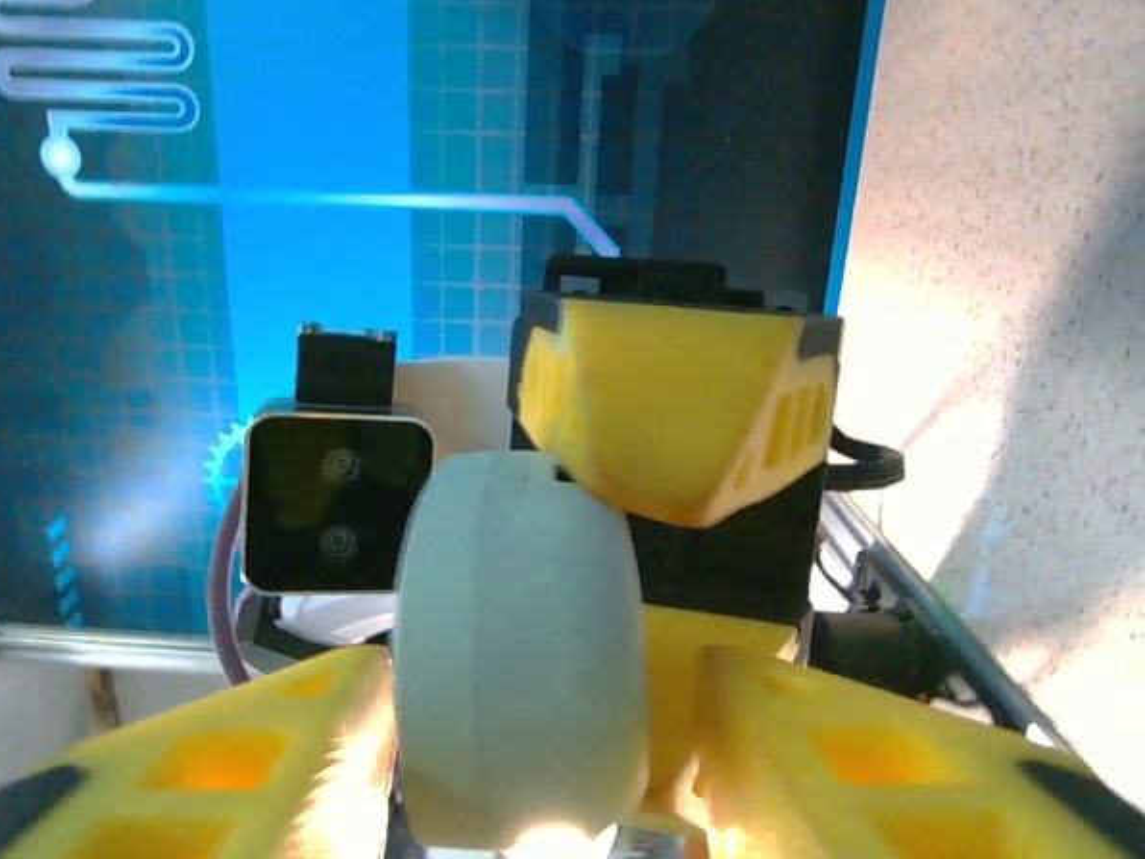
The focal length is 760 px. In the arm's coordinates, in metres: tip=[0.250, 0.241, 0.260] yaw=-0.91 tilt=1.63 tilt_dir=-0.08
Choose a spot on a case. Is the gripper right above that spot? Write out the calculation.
Case: at (521, 648)
Where the gripper would land: right of the picture
Offset right in the picture ≈ 0.005 m, ignoring height (the point only appears left of the landing spot because of the viewpoint)
Offset up in the picture ≈ -0.021 m
Picture right, in the arm's axes = (cos(yaw), sin(yaw)) = (cos(-0.91), sin(-0.91)) = (0.614, -0.790)
Picture up, in the arm's axes = (-sin(yaw), cos(yaw)) = (0.790, 0.614)
Move = offset right × picture right + offset up × picture up = 0.005 × (0.614, -0.790) + (-0.021) × (0.790, 0.614) = (-0.014, -0.017) m
Target = tip + move = (0.250, 0.241) + (-0.014, -0.017) = (0.236, 0.224) m
Length of the move = √((-0.014)² + (-0.017)²) = 0.022 m
Lined up (within 0.02 m)? 0.022 ≥ 0.02, so no
